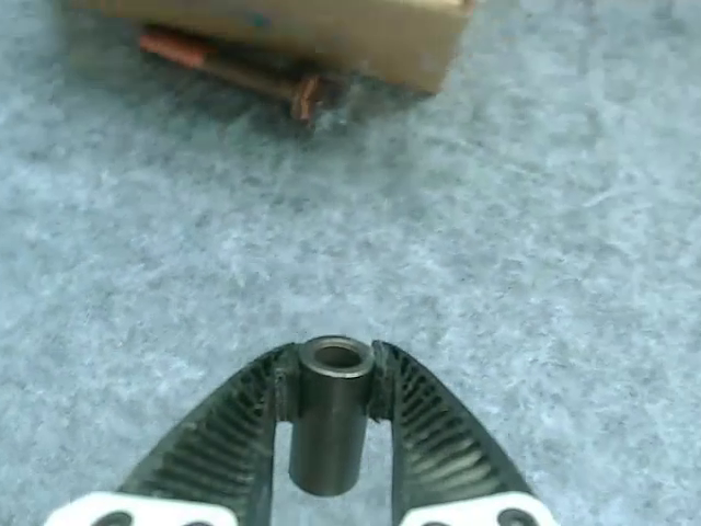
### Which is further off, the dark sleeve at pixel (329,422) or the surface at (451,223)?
The surface at (451,223)

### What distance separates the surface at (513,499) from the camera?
About 75 mm

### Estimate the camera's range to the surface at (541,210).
About 170 mm

